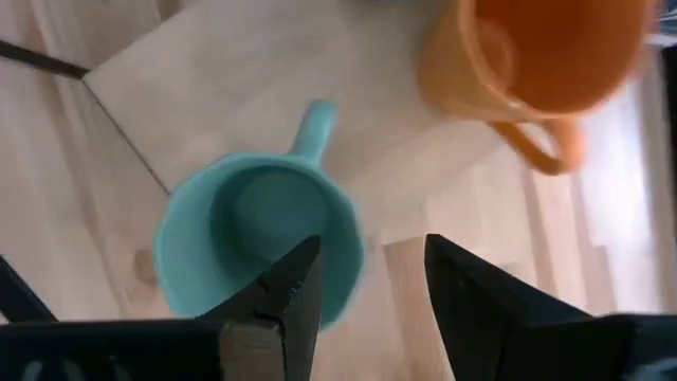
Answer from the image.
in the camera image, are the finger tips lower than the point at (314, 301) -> No.
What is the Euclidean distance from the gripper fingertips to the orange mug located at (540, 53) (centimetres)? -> Around 18.9 cm.
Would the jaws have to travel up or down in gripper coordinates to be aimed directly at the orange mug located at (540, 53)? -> Up.
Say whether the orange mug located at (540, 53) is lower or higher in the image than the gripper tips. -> Higher.
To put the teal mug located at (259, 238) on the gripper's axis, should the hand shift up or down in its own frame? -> Down.
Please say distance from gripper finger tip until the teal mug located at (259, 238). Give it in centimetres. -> Around 10.3 cm.
